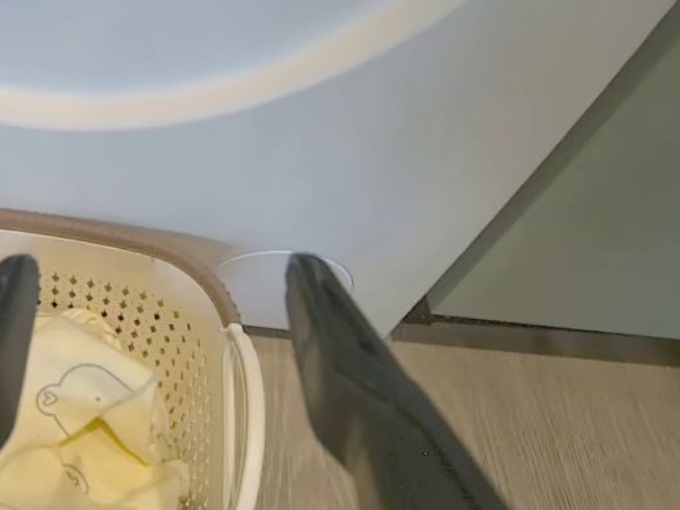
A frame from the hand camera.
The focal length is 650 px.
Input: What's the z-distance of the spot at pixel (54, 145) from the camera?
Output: ~34.5 centimeters
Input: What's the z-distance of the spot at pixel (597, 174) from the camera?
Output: ~42.0 centimeters
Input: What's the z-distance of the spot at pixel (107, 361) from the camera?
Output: ~32.8 centimeters
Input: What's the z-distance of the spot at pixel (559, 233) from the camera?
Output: ~46.8 centimeters
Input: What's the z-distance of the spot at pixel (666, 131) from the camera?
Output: ~39.5 centimeters
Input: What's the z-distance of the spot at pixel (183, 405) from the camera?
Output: ~41.0 centimeters
